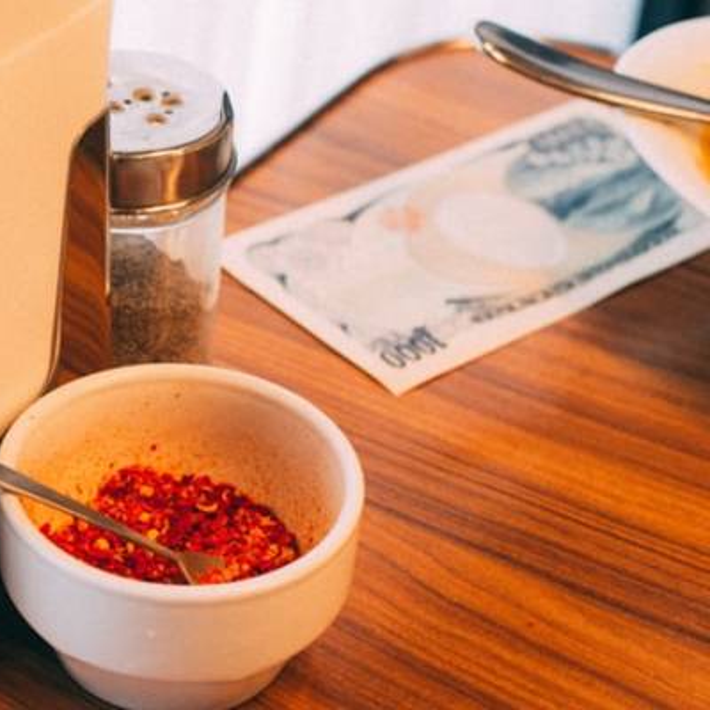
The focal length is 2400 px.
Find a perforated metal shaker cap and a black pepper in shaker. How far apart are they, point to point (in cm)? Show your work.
Perforated metal shaker cap: at (165, 134), depth ≈ 69.6 cm
Black pepper in shaker: at (165, 208), depth ≈ 70.1 cm
Difference in the image plane ≈ 2.1 cm
Depth difference = 70.1 − 69.6 = 0.5 cm
Distance = √(difference in the image plane² + depth difference²) = √(2.1² + 0.5²) = 2.2 cm
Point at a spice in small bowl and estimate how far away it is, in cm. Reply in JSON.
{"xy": [178, 528], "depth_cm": 67.0}
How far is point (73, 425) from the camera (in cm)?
67.8
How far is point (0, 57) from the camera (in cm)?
59.7
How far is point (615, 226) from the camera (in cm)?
88.6
